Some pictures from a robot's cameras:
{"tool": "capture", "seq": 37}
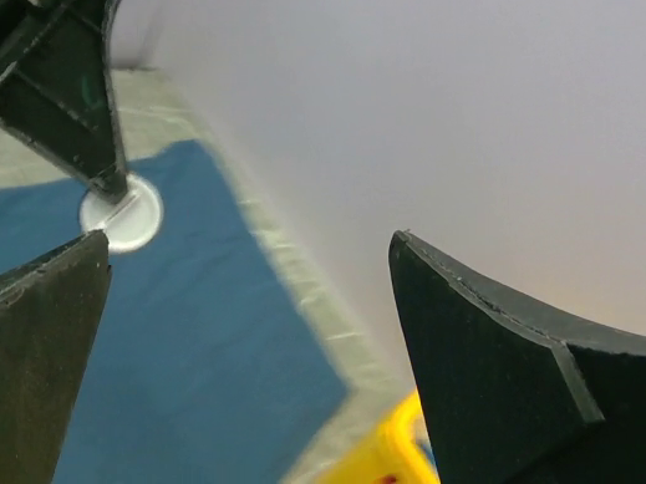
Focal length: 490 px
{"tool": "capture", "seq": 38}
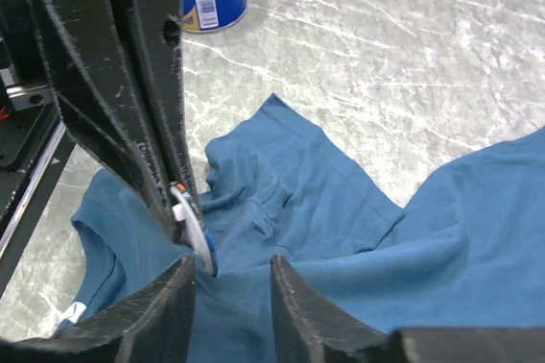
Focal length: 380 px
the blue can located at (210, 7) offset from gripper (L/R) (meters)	0.038 left
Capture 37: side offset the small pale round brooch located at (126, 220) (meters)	0.070 left
